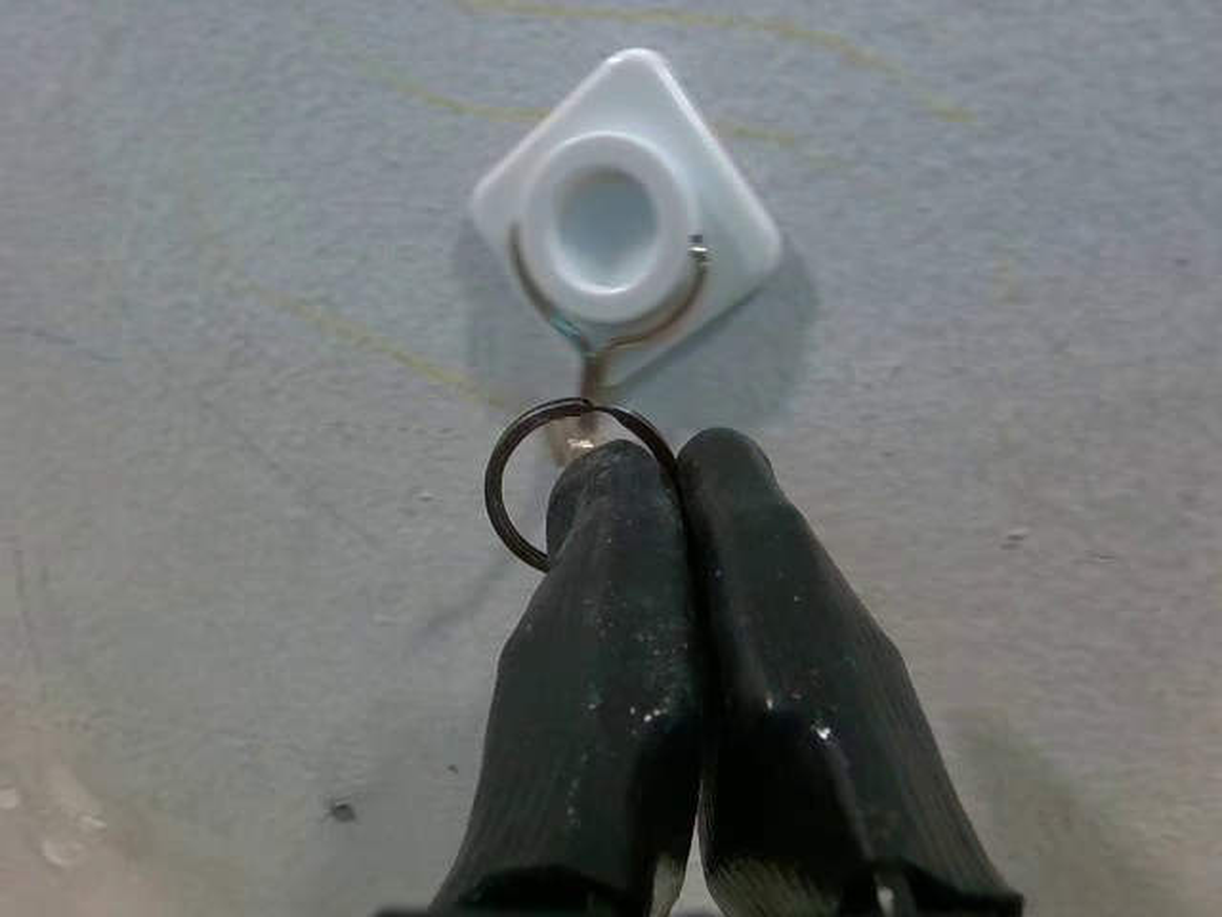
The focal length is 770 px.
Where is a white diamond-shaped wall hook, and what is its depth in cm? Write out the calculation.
Position in the image: (592, 211)
Edge pixels: (550, 114), (698, 331)
Span in pixels = √((698 - 550)² + (331 - 114)²) = 263 px
Real span ≈ 4.1 cm
Depth = focal length × real span / span in pixels = 770 × 4.1 / 263 = 12.0 cm
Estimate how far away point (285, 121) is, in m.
0.142
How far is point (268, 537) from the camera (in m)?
0.173
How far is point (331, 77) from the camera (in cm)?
13.7
